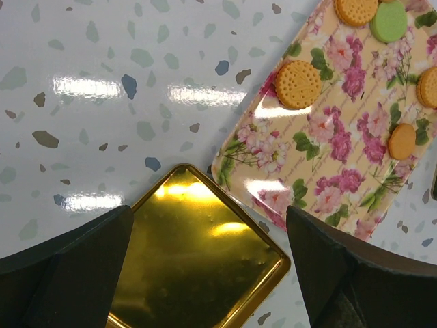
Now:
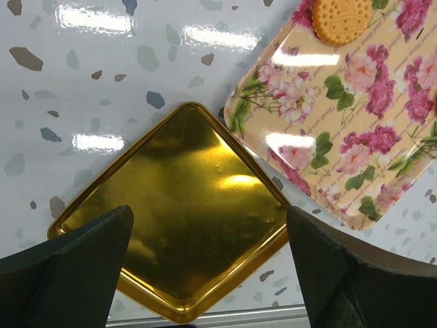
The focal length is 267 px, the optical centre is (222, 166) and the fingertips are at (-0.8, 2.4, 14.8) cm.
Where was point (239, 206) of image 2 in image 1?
[231, 251]
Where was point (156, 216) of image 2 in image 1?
[156, 267]
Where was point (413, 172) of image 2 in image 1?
[381, 206]
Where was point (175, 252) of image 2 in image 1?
[175, 301]
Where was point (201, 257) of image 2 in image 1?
[200, 305]
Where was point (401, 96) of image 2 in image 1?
[358, 143]
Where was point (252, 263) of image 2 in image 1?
[249, 306]
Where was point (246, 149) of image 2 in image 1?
[233, 200]
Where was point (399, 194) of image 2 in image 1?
[373, 227]
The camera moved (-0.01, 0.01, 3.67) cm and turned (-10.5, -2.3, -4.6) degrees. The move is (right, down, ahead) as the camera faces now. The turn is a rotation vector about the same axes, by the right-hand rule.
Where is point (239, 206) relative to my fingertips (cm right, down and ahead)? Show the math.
Same point in image 1: (231, 251)
Lens distortion: small
Corrected for the turn = (231, 251) rotated by (10.5, 2.3, 4.6) degrees = (237, 201)
Shift in y = 201 - 206 = -5 px, too small to triangulate
Estimated depth ≈ 26.1 cm
Right of the camera = (x - centre x) × depth / focal length = (239 - 222) × 26.1 / 267 = 1.7 cm
Down from the camera = (y - centre y) × depth / focal length = (206 - 166) × 26.1 / 267 = 3.9 cm
Offset = (right, down, depth) - fingertips = (1.7, 3.9, 26.1) - (-0.8, 2.4, 14.8) = (2.5, 1.5, 11.3) cm
Would closing now pinch that exact spot? no
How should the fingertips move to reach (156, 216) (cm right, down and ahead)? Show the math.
Same point in image 1: (156, 267)
Lens distortion: small
Corrected for the turn = (156, 267) rotated by (10.5, 2.3, 4.6) degrees = (165, 209)
Shift in x = 165 - 156 = 9 px, too small to triangulate
Estimated depth ≈ 24.7 cm
Right of the camera = (x - centre x) × depth / focal length = (156 - 222) × 24.7 / 267 = -6.1 cm
Down from the camera = (y - centre y) × depth / focal length = (216 - 166) × 24.7 / 267 = 4.6 cm
Offset = (right, down, depth) - fingertips = (-6.1, 4.6, 24.7) - (-0.8, 2.4, 14.8) = (-5.3, 2.2, 9.9) cm
Would closing now pinch that exact spot? no
